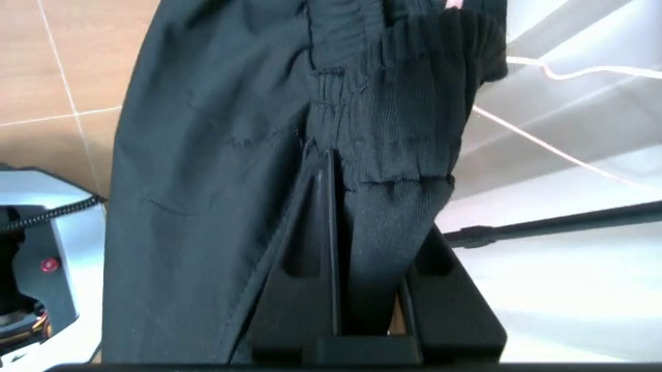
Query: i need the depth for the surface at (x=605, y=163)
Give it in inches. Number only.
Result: 22.9
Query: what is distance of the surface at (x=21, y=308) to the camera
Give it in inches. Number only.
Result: 28.5
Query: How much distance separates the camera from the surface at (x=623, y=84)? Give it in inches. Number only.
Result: 20.9
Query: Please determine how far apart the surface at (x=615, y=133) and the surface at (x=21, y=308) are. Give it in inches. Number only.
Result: 48.3
